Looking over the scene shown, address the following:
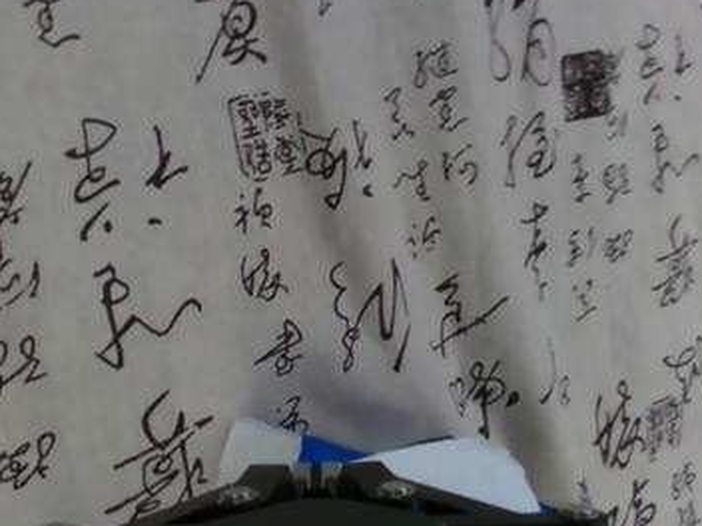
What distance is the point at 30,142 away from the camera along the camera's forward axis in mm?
268

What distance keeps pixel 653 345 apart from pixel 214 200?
25.5cm

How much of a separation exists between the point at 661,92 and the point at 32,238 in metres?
0.32

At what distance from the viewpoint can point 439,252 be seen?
1.208 feet

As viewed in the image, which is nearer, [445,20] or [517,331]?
[445,20]

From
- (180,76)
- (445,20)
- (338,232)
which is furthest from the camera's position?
(445,20)

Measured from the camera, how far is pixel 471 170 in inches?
14.87

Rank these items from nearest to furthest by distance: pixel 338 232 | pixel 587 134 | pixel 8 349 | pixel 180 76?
pixel 8 349, pixel 180 76, pixel 338 232, pixel 587 134

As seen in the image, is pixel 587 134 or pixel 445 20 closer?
pixel 445 20

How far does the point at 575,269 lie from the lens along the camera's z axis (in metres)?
0.42

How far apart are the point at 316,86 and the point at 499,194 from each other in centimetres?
10.3

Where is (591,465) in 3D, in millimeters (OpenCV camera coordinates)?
(115, 97, 437)

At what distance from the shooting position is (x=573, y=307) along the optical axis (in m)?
0.42

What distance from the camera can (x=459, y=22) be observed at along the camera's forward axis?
371 mm

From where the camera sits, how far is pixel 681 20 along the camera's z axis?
457mm

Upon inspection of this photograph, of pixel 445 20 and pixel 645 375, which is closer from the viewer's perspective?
pixel 445 20

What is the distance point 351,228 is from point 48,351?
0.397 feet

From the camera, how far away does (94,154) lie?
28.1 cm

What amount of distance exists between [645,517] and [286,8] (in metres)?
0.32

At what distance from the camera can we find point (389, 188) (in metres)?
0.35

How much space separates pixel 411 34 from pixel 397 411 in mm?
149

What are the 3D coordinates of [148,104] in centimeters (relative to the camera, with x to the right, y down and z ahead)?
(-6.6, -5.2, 29.1)

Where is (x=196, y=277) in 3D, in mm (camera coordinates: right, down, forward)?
(-53, 5, 307)
